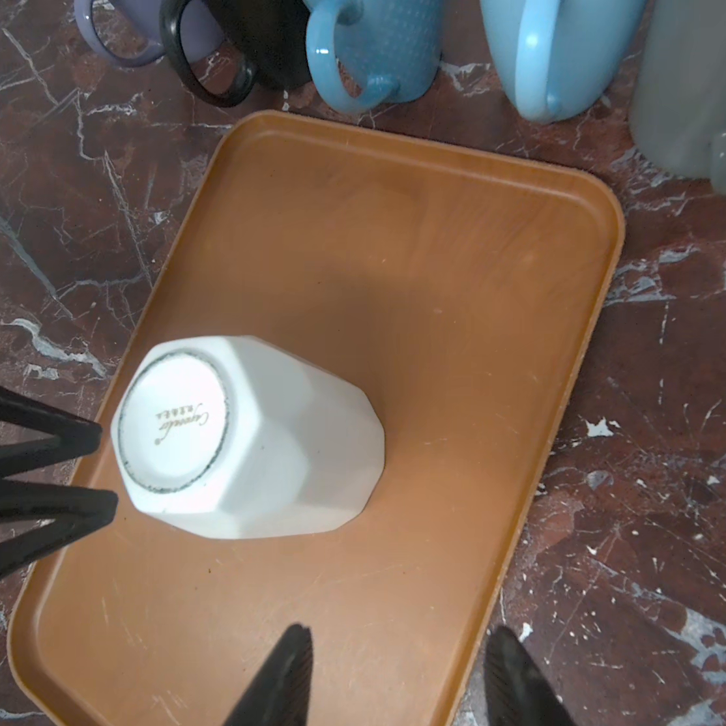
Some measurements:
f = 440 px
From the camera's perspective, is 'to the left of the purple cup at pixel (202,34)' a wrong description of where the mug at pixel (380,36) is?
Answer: yes
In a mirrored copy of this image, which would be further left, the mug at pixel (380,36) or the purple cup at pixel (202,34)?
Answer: the mug
